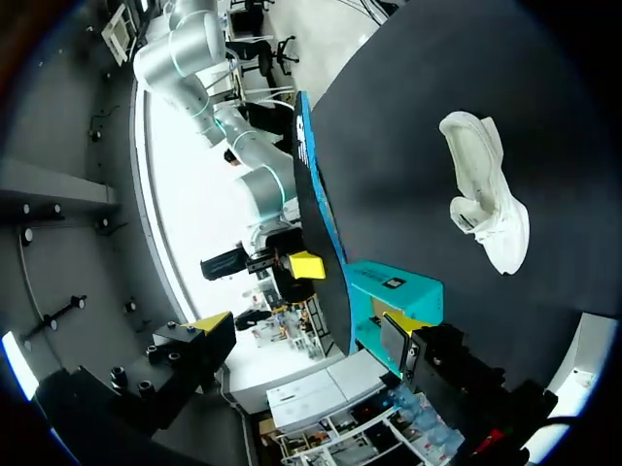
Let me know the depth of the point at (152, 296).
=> The point at (152, 296) sits about 238.6 cm away.
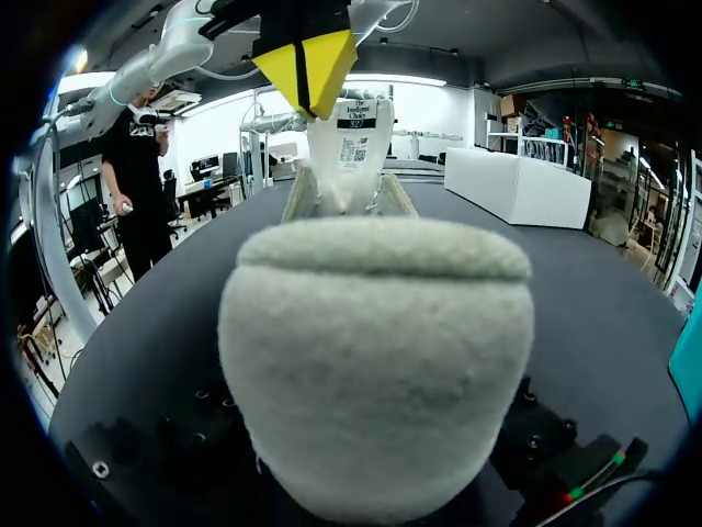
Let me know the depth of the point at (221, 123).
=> The point at (221, 123) sits about 339.9 cm away.
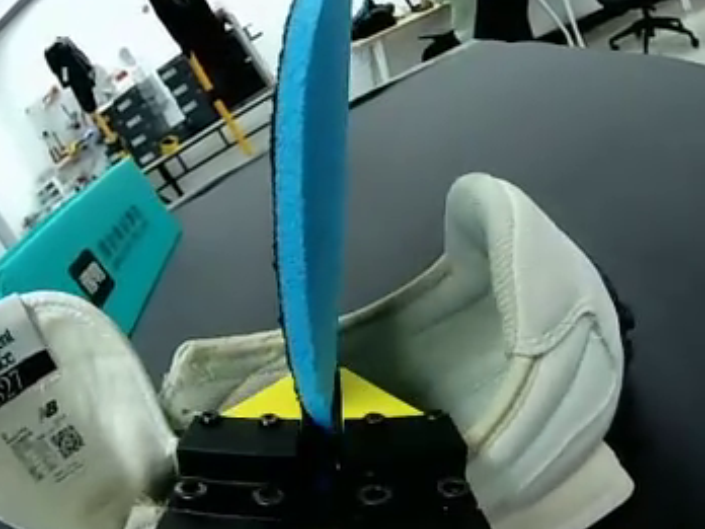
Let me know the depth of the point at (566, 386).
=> The point at (566, 386) sits about 9.4 cm away.
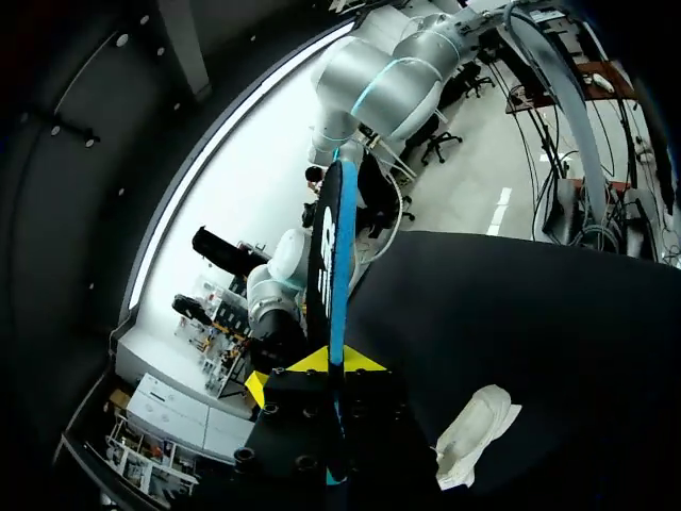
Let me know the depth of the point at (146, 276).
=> The point at (146, 276) sits about 244.3 cm away.
